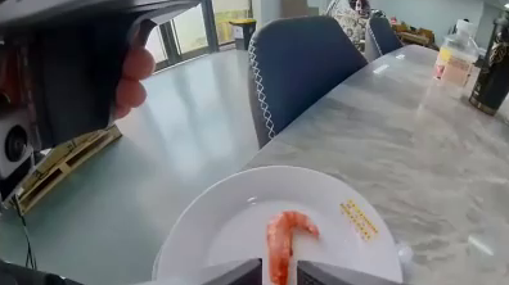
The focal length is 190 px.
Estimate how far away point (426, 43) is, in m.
4.566
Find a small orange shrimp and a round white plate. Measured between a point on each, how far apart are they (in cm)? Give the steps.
Small orange shrimp: pixel (283, 241), depth ≈ 12.2 cm
Round white plate: pixel (208, 247), depth ≈ 12.9 cm
Difference across the image ≈ 5.4 cm
Depth difference = 12.9 - 12.2 = 0.7 cm
Total distance = √(difference across the image² + depth difference²) = √(5.4² + 0.7²) = 5.4 cm
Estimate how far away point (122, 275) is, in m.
0.767
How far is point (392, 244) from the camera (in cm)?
11.4
